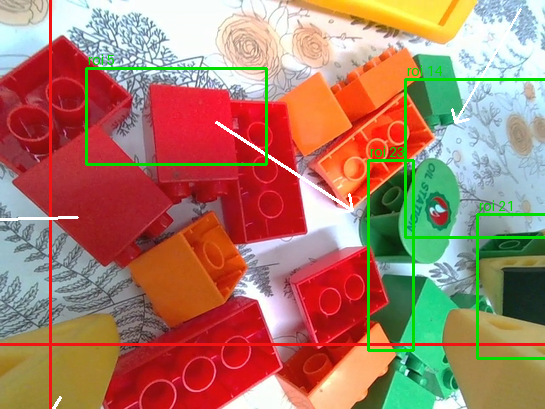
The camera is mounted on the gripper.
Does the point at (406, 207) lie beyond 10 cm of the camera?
yes
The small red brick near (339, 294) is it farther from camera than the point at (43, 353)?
yes
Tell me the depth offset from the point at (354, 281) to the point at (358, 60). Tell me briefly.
Roughly 5.2 cm.
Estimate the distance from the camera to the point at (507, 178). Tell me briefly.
Depth: 27.8 cm.
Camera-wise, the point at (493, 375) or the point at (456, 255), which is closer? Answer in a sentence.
That's the point at (493, 375).
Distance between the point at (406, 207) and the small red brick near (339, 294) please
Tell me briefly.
Best guess: 5.8 cm.
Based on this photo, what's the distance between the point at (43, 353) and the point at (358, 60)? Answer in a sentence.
I'd say 22.2 cm.
